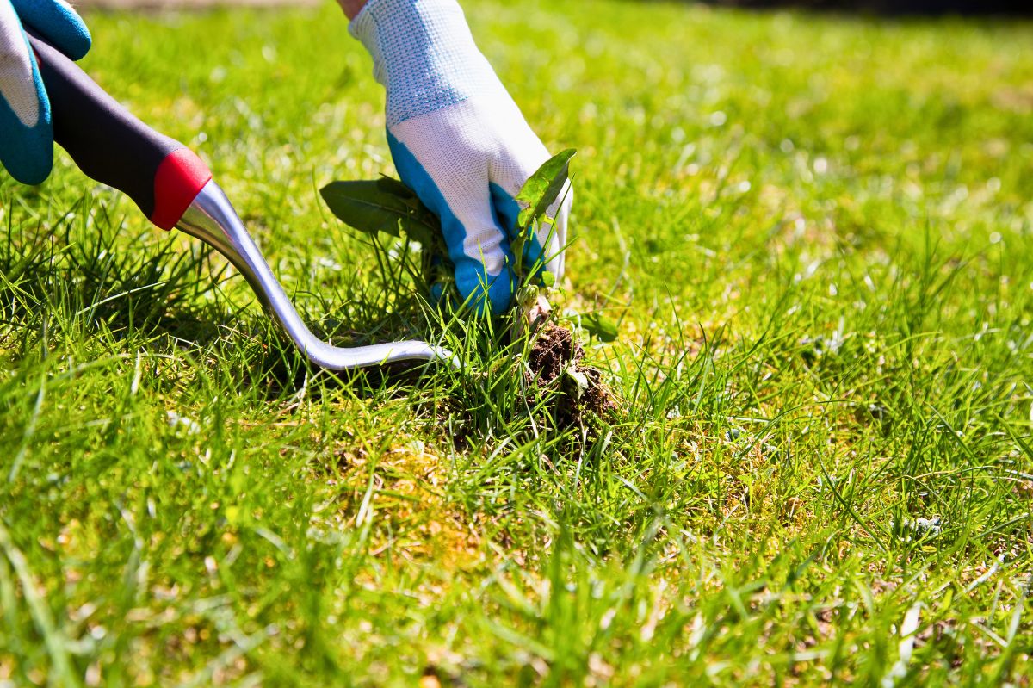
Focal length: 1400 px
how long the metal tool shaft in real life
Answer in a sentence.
The longest visible dimension of the metal tool shaft is 17.9 cm.

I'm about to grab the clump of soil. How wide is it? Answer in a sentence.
In reality, the clump of soil is 3.7 cm wide.

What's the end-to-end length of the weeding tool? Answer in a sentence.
The longest side of the weeding tool is approximately 30.5 cm.

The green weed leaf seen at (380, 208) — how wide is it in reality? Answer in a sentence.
In reality, the green weed leaf seen at (380, 208) is 3.7 cm wide.

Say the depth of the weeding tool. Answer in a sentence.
The scene depth at the weeding tool is 79.2 cm.

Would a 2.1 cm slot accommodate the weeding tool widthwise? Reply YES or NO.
NO.

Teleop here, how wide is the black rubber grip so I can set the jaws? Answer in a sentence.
The black rubber grip has a width of 4.1 cm.

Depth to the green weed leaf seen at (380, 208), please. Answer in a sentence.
The green weed leaf seen at (380, 208) lies at roughly 90.0 cm from the camera.

